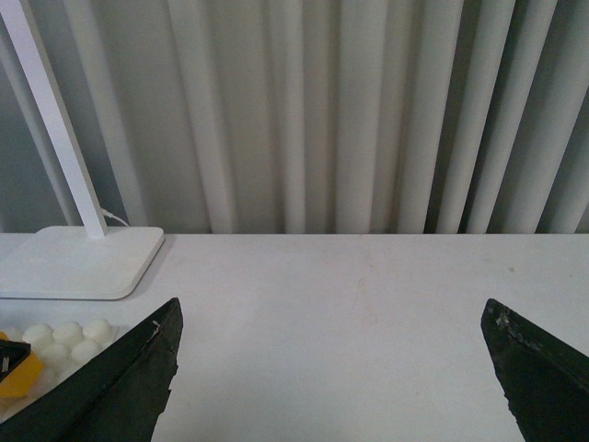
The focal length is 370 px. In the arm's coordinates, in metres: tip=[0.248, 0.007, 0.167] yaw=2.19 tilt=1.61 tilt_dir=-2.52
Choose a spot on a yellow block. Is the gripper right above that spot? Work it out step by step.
Yellow block: pixel (15, 386)
Spot straight below the gripper: below the picture
Offset right in the picture ≈ -0.245 m
Offset up in the picture ≈ 0.123 m
Picture right, in the arm's axes = (cos(yaw), sin(yaw)) = (cos(2.19), sin(2.19)) = (-0.580, 0.814)
Picture up, in the arm's axes = (-sin(yaw), cos(yaw)) = (-0.814, -0.580)
Move = offset right * picture right + offset up * picture up = -0.245 * (-0.580, 0.814) + 0.123 * (-0.814, -0.580) = (0.042, -0.271) m
New position = tip + move = (0.248, 0.007) + (0.042, -0.271) = (0.290, -0.264) m
Distance to move = sqrt(0.042^2 + (-0.271)^2) = 0.274 m
Lined up (within 0.02 m)? 0.274 >= 0.02, so no
